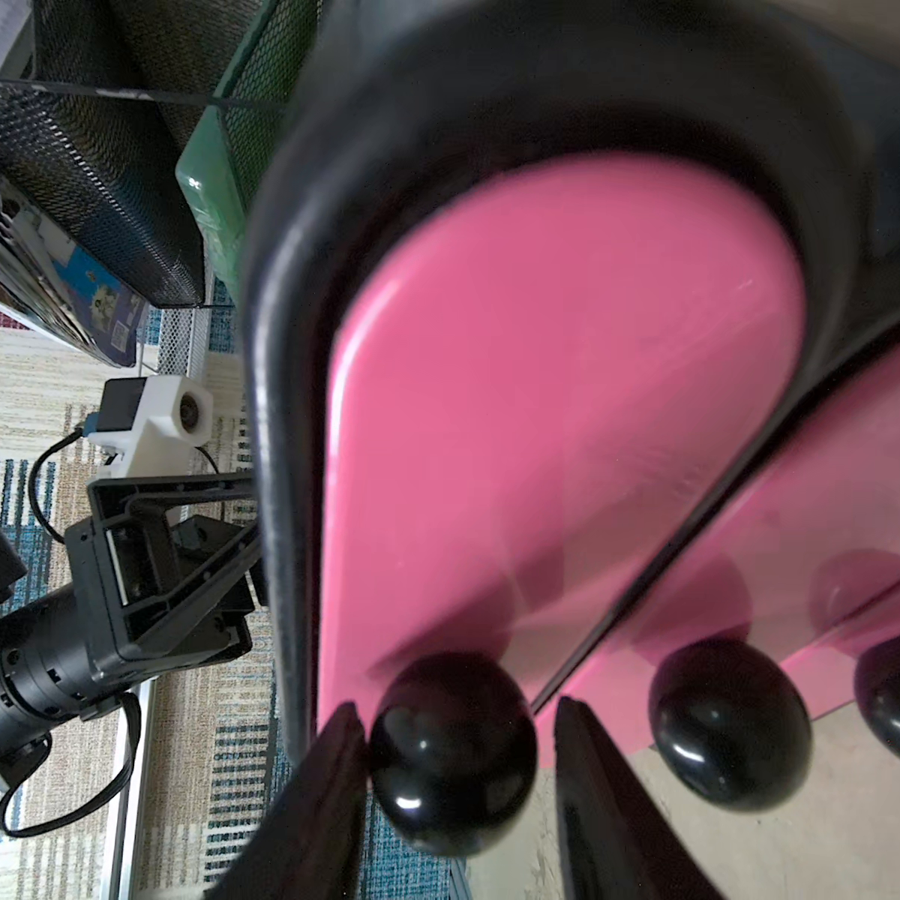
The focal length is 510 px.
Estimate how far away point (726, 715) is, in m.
0.099
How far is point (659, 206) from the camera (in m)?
0.040
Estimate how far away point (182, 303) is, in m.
0.531
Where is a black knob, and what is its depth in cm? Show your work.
Position in the image: (454, 736)
Opposite edges: (369, 754), (536, 754)
Apparent size = 536 - 369 = 167 px
True size: about 2.9 cm
Distance = focal length * true size / apparent size = 510 * 2.9 / 167 = 8.9 cm
